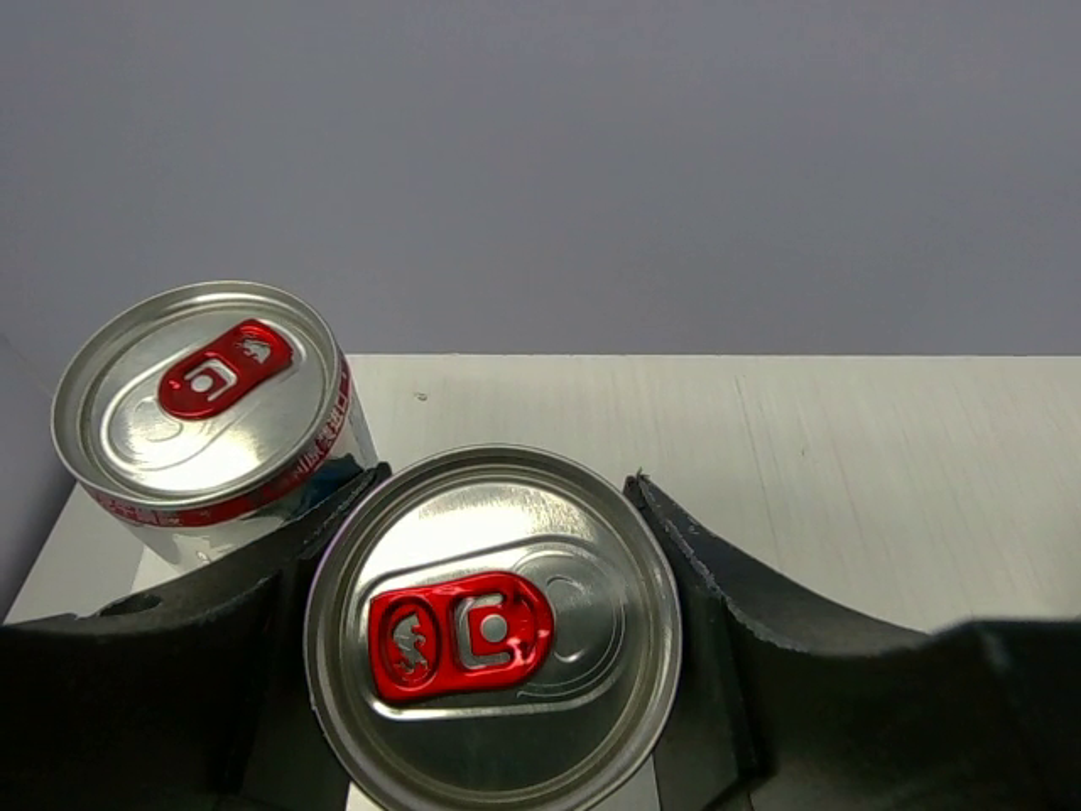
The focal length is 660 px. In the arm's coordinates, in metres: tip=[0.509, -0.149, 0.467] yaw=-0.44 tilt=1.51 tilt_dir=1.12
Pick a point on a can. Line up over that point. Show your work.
Can: at (494, 634)
Going straight down, the gripper lands at: (500, 630)
Offset right in the image ≈ -0.002 m
Offset up in the image ≈ -0.046 m
Image right, in the arm's axes = (cos(yaw), sin(yaw)) = (cos(-0.44), sin(-0.44)) = (0.905, -0.426)
Image up, in the arm's axes = (-sin(yaw), cos(yaw)) = (0.426, 0.905)
Move = offset right * image right + offset up * image up = -0.002 * (0.905, -0.426) + (-0.046) * (0.426, 0.905) = (-0.021, -0.041) m
Target = tip + move = (0.509, -0.149) + (-0.021, -0.041) = (0.488, -0.190) m
Length of the move = sqrt((-0.021)^2 + (-0.041)^2) = 0.046 m
Lined up before the move (within 0.02 m)? 0.046 >= 0.02, so no
